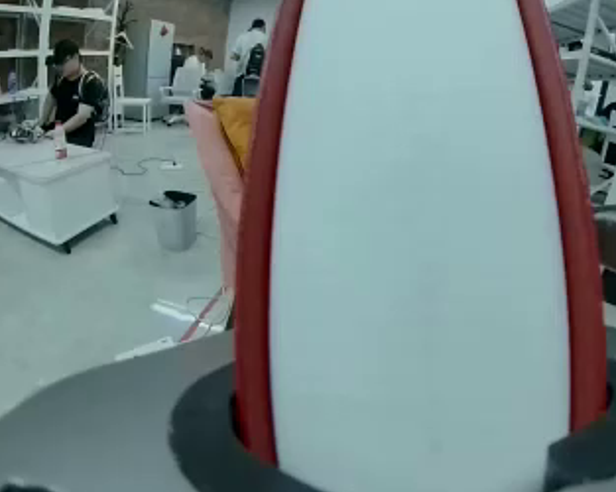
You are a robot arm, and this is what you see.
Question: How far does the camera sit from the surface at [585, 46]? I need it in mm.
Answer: Around 907 mm.

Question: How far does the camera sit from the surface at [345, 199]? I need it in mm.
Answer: Around 57 mm.

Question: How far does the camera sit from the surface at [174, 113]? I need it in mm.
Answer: Around 4623 mm.

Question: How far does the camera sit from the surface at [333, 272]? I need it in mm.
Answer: Around 57 mm.

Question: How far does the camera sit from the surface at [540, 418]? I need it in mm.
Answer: Around 45 mm.

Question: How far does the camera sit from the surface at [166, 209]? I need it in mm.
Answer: Around 1643 mm.

